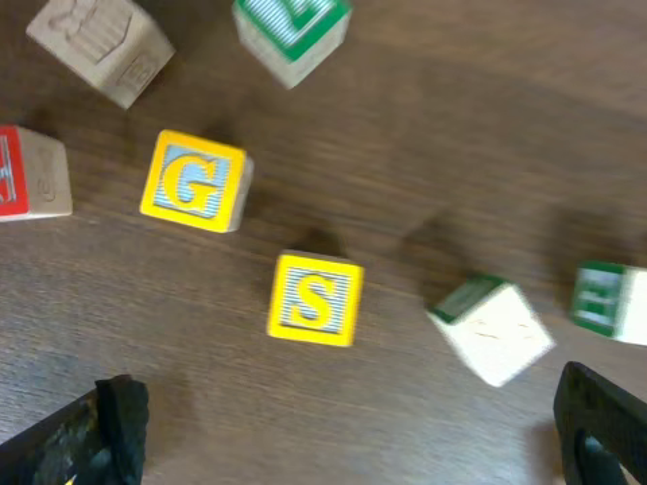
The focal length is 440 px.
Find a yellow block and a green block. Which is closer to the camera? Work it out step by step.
Yellow block: at (317, 280), depth ≈ 16.1 cm
Green block: at (593, 311), depth ≈ 19.0 cm
Comparison: 16.1 < 19.0
Closer: yellow block
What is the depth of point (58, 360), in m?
0.18
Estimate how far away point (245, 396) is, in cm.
19.2
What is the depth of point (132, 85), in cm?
17.4
